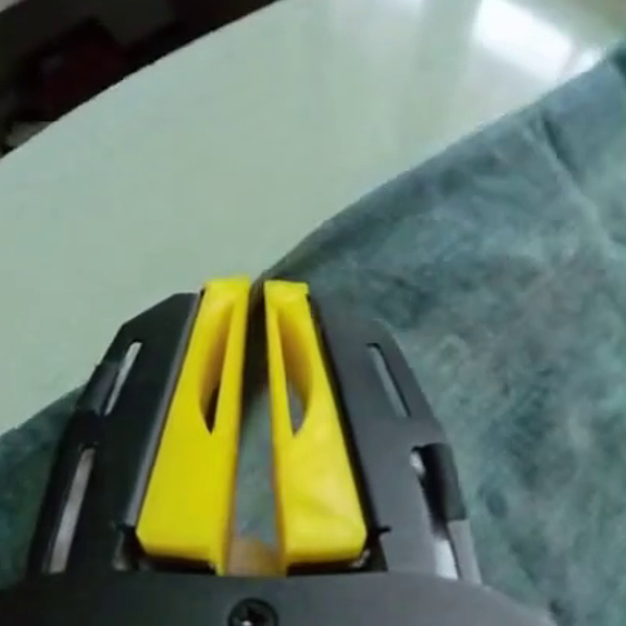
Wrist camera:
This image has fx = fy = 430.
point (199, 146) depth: 22 cm
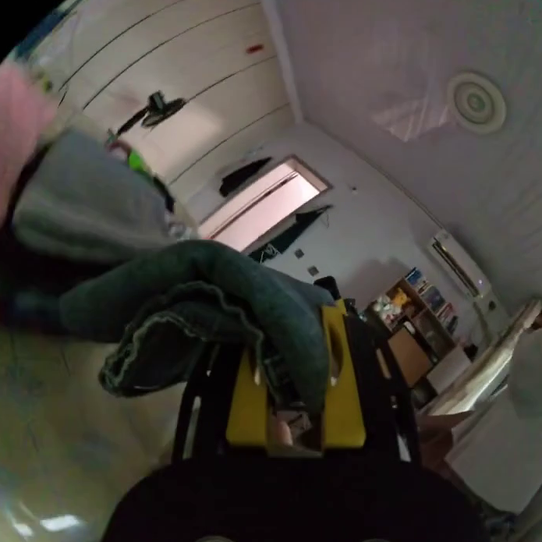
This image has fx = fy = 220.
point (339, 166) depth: 294 cm
